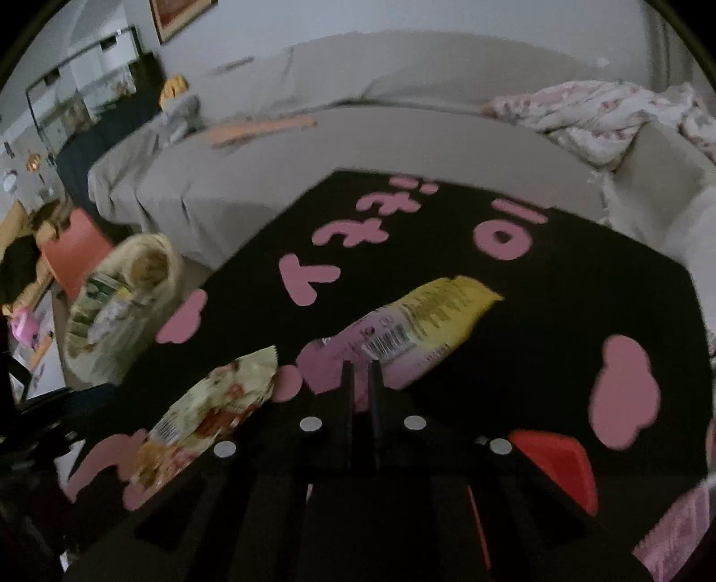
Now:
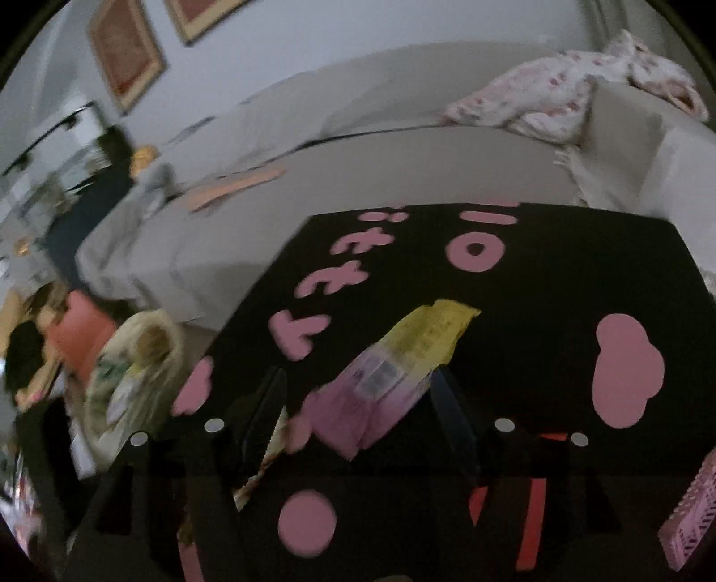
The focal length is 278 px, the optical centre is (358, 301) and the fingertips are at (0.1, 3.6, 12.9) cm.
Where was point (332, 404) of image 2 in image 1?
[333, 359]
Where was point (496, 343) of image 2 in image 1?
[511, 334]
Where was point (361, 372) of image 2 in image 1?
[372, 330]
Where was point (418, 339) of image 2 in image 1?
[437, 308]
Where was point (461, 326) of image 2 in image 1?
[482, 306]
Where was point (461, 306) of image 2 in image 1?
[483, 287]
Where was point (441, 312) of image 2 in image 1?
[463, 288]
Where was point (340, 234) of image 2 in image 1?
[367, 192]
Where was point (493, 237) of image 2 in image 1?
[521, 230]
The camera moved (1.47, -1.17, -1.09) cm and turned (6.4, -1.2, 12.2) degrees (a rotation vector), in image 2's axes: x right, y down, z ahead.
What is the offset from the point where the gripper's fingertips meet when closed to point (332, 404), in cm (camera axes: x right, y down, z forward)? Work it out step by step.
Same point in image 1: (333, 359)
Lens distortion: small
Corrected for the turn = (333, 359) rotated by (-6.4, 1.2, -12.2) degrees = (355, 396)
Parallax in x = 355 - 332 = 23 px
Pixels from centre = 355 - 358 = -3 px
Depth = (focal length × move right - pixels from centre × move ahead) / parallax = (278 × 1.47 - (-3) × (-1.09)) / 23 = (408.66 - 3.27) / 23 = 405.39 / 23 = 17.6 cm
Right of the camera ≈ -1.7 cm
Down from the camera ≈ 7.0 cm
From the fingertips = (right, down, depth) - fingertips = (-1.7, 7.0, 17.6) - (0.1, 3.6, 12.9) = (-1.8, 3.4, 4.7) cm
Would the fingertips close on that exact spot? no
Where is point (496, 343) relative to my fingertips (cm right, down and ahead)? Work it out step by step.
Same point in image 1: (511, 334)
Lens distortion: too large to triangulate
Estimated depth ≈ 17.6 cm
Right of the camera ≈ 9.7 cm
Down from the camera ≈ 2.9 cm
From the fingertips = (right, down, depth) - fingertips = (9.7, 2.9, 17.6) - (0.1, 3.6, 12.9) = (9.6, -0.7, 4.7) cm
Would the fingertips close on that exact spot? no
